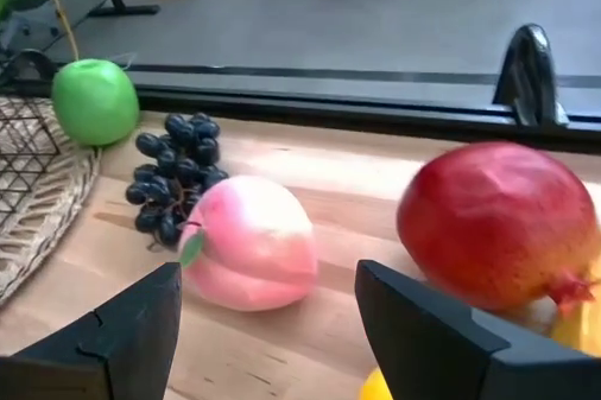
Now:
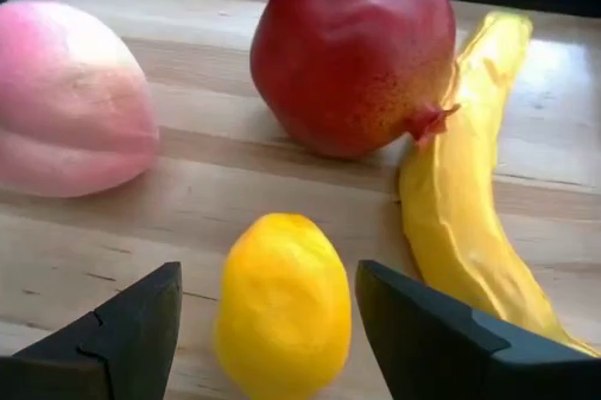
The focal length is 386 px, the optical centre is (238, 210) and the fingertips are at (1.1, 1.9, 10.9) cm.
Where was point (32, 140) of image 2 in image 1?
[233, 272]
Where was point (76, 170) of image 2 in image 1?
[257, 293]
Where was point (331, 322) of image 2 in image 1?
out of view
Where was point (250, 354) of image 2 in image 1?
out of view
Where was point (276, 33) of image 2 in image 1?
[417, 208]
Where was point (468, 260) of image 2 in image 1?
out of view
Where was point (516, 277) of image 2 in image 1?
out of view
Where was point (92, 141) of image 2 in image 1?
[271, 275]
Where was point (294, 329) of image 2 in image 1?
out of view
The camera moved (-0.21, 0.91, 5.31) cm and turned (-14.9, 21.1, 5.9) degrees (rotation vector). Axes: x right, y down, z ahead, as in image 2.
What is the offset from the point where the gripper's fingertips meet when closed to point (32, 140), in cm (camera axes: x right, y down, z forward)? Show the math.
Same point in image 1: (233, 272)
Lens distortion: small
Without the rotation = (233, 272) rotated by (14.9, -21.1, -5.9) degrees = (85, 179)
Disparity in x = 85 - 32 = 53 px
Pixels from centre = 85 - 238 = -153 px
Depth = (focal length * move right - pixels from centre * move ahead) / disparity = (386 * (-0.21) - (-153) * 5.31) / 53 = (-81.06 - (-812.43)) / 53 = 731.37 / 53 = 13.8 cm
Right of the camera = (x - centre x) * depth / focal length = (32 - 238) * 13.8 / 386 = -7.4 cm
Down from the camera = (y - centre y) * depth / focal length = (140 - 210) * 13.8 / 386 = -2.5 cm
Offset = (right, down, depth) - fingertips = (-7.4, -2.5, 13.8) - (1.1, 1.9, 10.9) = (-8.5, -4.4, 2.9) cm
Would the fingertips close on that exact spot? no
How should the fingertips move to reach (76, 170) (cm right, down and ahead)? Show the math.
Same point in image 1: (257, 293)
Lens distortion: small
Without the rotation = (257, 293) rotated by (14.9, -21.1, -5.9) degrees = (115, 197)
Disparity in x = 115 - 76 = 39 px
Pixels from centre = 115 - 238 = -123 px
Depth = (focal length * move right - pixels from centre * move ahead) / disparity = (386 * (-0.21) - (-123) * 5.31) / 39 = (-81.06 - (-653.13)) / 39 = 572.07 / 39 = 14.7 cm
Right of the camera = (x - centre x) * depth / focal length = (76 - 238) * 14.7 / 386 = -6.2 cm
Down from the camera = (y - centre y) * depth / focal length = (170 - 210) * 14.7 / 386 = -1.5 cm
Offset = (right, down, depth) - fingertips = (-6.2, -1.5, 14.7) - (1.1, 1.9, 10.9) = (-7.3, -3.4, 3.8) cm
Would the fingertips close on that exact spot? no
